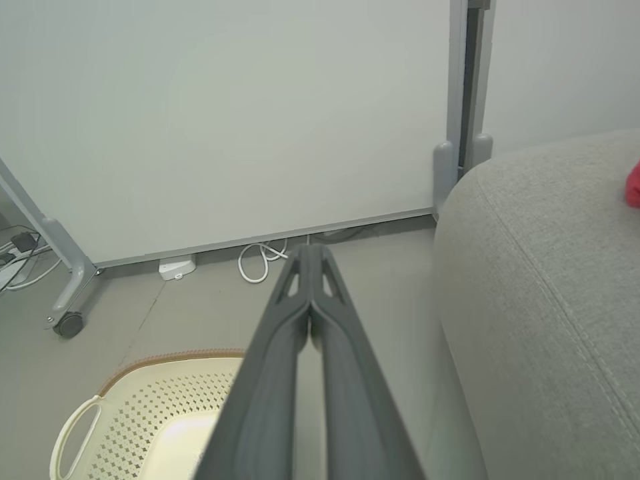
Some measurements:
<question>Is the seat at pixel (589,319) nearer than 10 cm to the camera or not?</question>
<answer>no</answer>
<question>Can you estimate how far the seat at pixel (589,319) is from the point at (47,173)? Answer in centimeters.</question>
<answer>95.9 cm</answer>
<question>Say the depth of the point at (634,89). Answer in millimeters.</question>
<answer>Roughly 608 mm from the viewpoint.</answer>
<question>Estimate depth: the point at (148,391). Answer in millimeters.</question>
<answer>Roughly 512 mm.</answer>
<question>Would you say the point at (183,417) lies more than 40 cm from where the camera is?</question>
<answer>yes</answer>
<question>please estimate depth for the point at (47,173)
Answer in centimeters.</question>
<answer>70.4 cm, roughly.</answer>
